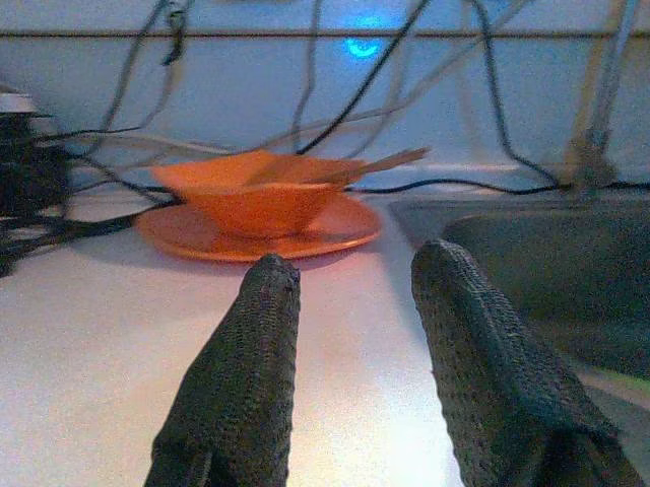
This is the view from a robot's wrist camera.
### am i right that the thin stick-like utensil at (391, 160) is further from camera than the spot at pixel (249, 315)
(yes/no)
yes

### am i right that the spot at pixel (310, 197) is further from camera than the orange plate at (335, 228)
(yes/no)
no

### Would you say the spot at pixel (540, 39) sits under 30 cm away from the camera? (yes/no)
no

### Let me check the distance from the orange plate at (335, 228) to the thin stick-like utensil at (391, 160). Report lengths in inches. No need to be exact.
I get 4 in.

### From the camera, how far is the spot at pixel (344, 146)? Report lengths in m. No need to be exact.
Its depth is about 0.55 m.

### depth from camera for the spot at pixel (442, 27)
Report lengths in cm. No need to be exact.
Its depth is about 48 cm.

